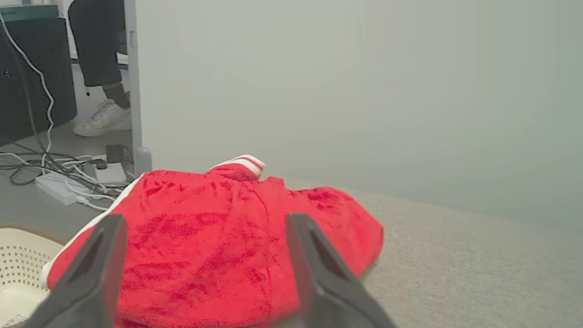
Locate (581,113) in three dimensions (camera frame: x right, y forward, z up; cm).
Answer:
(45.6, 73.0, 7.8)

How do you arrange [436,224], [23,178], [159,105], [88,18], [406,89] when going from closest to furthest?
1. [436,224]
2. [406,89]
3. [159,105]
4. [23,178]
5. [88,18]

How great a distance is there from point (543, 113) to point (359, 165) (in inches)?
11.90

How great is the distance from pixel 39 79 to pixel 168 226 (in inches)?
60.02

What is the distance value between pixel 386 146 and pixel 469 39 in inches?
8.59

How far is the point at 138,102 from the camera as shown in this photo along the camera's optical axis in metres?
0.878

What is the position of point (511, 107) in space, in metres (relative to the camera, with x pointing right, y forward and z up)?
(0.358, 0.748, 0.092)

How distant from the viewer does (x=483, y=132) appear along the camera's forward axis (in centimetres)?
77.0

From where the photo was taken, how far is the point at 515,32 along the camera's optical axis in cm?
71.1

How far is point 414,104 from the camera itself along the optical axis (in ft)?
2.549

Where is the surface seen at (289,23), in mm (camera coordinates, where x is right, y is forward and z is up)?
(-6, 771, 257)

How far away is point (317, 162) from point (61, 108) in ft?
4.214

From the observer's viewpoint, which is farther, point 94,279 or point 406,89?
point 406,89

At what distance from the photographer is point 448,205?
2.694ft

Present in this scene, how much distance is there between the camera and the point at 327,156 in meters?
0.842

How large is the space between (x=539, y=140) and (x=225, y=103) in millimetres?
559

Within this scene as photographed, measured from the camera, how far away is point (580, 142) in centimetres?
74.4

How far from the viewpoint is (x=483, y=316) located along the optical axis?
33.5 cm

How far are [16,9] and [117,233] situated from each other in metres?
1.623

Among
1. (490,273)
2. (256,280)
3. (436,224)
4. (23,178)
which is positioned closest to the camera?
(256,280)

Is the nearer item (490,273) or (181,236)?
(181,236)

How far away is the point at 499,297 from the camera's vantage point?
36.1 centimetres

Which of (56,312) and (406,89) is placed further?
(406,89)
